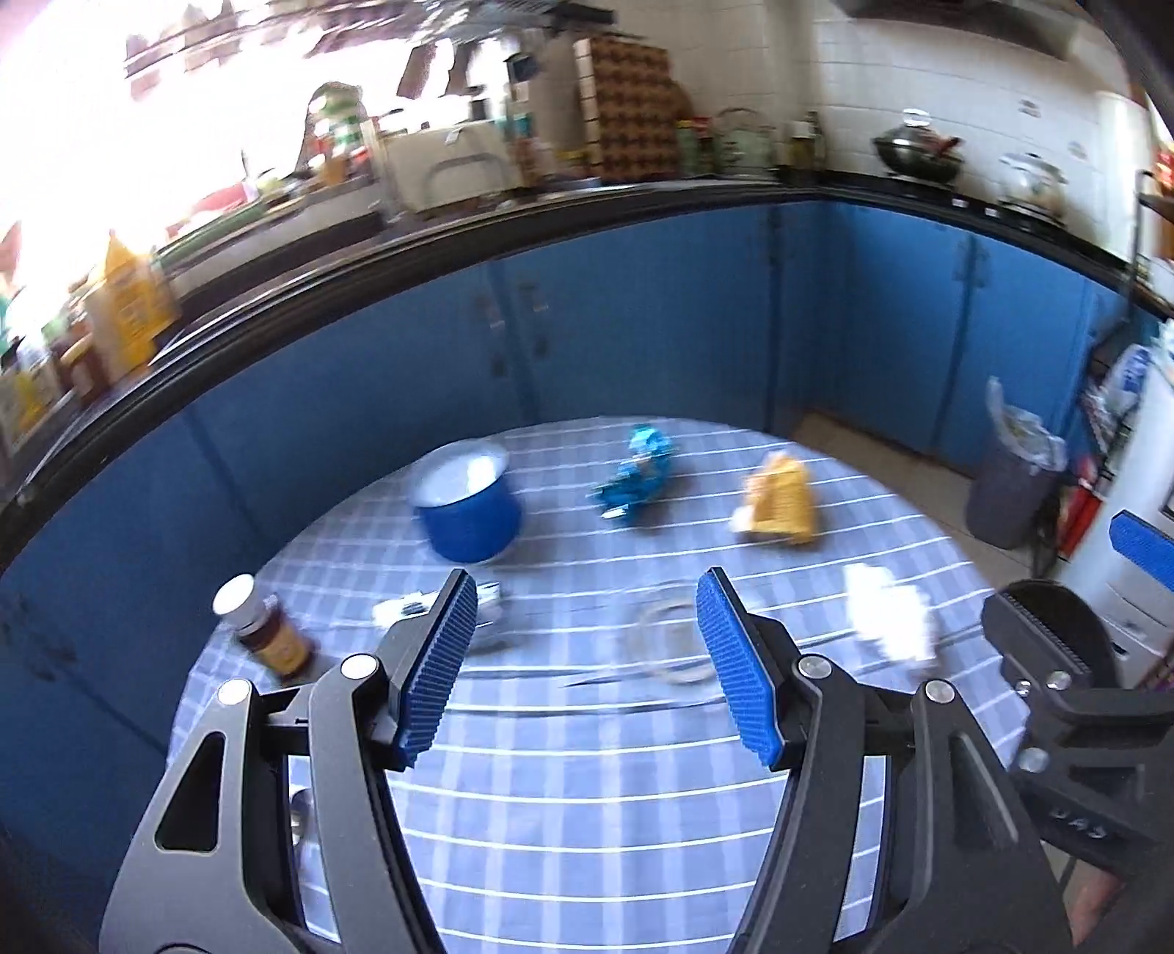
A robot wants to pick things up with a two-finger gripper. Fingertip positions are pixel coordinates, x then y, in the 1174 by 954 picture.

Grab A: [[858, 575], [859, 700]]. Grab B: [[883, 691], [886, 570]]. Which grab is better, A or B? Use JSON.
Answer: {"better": "B", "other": "slips"}

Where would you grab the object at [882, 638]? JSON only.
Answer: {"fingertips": [[817, 622], [939, 610]]}

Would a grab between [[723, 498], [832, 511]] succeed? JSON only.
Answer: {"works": true}

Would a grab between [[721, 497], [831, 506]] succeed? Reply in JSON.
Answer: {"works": true}

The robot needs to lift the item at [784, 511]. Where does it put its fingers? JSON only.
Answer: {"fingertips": [[729, 503], [820, 506]]}

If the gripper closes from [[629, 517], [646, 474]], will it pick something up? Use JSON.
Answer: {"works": false, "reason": "finger_hits_object"}

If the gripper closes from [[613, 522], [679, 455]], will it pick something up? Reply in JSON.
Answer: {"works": true}

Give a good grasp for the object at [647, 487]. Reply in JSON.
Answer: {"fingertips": [[624, 447], [658, 520]]}

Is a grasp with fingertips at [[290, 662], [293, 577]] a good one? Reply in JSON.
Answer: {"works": false, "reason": "slips"}

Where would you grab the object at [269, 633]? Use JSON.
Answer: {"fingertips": [[261, 668], [265, 591]]}

